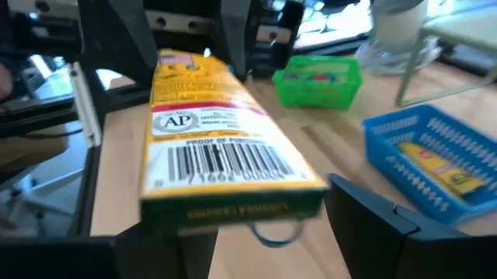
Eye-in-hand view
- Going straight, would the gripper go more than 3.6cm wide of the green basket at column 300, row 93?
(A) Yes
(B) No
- A
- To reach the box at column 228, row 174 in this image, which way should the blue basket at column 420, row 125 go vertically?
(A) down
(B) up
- A
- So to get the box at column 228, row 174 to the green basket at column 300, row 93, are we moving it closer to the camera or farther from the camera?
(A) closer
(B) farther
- B
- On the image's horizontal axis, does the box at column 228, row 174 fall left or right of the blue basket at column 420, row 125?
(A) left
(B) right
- A
